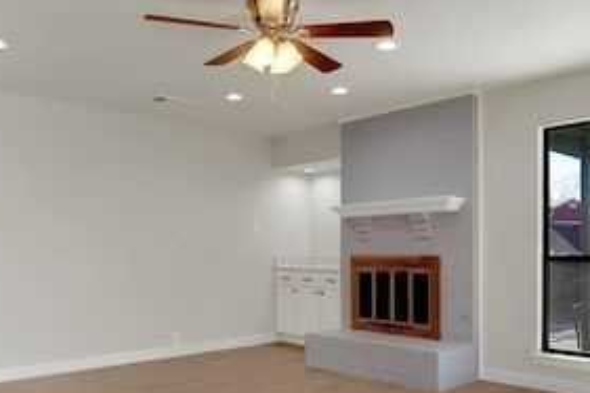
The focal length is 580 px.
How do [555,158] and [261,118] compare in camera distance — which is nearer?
[555,158]

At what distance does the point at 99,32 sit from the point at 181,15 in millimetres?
668

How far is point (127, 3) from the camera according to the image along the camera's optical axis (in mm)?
3405

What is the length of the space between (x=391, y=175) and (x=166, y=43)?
2.63 meters

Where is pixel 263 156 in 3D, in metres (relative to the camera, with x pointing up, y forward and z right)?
(0.47, 7.27, -0.36)

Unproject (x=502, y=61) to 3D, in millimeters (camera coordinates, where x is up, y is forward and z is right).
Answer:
(977, 4255, 1549)

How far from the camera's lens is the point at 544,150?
4721 mm

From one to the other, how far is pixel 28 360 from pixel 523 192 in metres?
4.60

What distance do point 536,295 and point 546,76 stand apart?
5.81 feet

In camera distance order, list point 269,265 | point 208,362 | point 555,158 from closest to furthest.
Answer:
point 555,158, point 208,362, point 269,265

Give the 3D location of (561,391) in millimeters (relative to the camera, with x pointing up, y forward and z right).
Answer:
(-1555, 4333, 2125)

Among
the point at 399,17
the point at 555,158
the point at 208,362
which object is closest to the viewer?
the point at 399,17

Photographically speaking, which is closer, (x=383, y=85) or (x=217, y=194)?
(x=383, y=85)

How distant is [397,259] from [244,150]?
8.16 feet

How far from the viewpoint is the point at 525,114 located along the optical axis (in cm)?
479

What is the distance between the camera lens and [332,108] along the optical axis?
18.9 feet

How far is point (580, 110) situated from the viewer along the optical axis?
175 inches

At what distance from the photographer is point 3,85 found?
518cm

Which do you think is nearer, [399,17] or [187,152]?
[399,17]

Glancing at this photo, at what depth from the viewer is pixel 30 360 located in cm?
530

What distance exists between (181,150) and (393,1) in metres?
3.76

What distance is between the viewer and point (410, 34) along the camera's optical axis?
3.74 meters

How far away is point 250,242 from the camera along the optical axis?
7.08 meters
